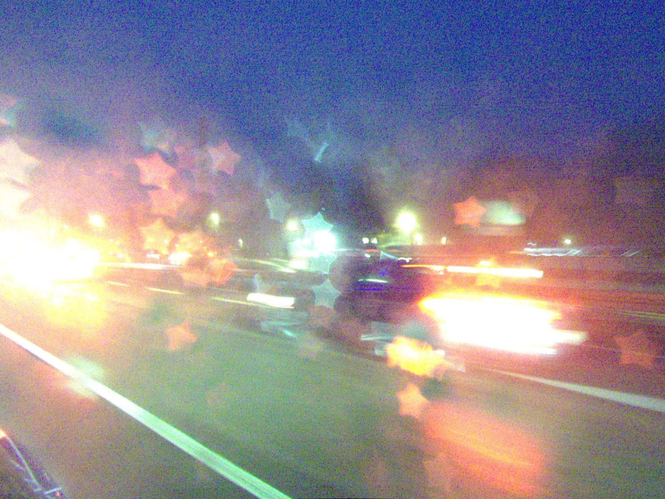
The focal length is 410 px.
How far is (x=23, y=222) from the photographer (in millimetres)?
72387

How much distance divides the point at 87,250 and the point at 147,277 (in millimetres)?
6268

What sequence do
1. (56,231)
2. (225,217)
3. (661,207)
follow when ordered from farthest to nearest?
(56,231)
(225,217)
(661,207)

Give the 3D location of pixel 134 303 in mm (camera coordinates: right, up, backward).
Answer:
(-6183, -1646, -13189)

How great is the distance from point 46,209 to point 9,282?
51613 millimetres

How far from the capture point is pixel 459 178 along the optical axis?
26709mm

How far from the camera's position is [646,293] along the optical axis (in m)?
6.75

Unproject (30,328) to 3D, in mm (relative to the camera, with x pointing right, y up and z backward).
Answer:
(-6168, -1573, -8715)

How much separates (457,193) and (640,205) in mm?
9971

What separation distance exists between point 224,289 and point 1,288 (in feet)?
32.6

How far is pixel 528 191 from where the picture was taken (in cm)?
2560

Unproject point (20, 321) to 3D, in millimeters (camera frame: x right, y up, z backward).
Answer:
(-7191, -1612, -9844)

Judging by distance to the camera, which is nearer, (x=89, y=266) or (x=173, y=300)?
(x=173, y=300)

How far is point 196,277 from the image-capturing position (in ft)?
76.5

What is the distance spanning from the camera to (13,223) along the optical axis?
71.6 m

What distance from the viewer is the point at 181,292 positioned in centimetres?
1719

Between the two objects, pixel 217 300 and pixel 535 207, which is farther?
pixel 535 207

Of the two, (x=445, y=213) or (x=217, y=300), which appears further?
(x=445, y=213)

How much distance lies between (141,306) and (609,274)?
38.8 m

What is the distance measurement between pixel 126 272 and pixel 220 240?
15630 mm

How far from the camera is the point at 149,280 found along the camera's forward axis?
91.6ft

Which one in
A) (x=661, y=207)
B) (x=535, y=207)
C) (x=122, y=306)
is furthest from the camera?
(x=535, y=207)

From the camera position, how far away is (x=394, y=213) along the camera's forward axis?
1264 inches
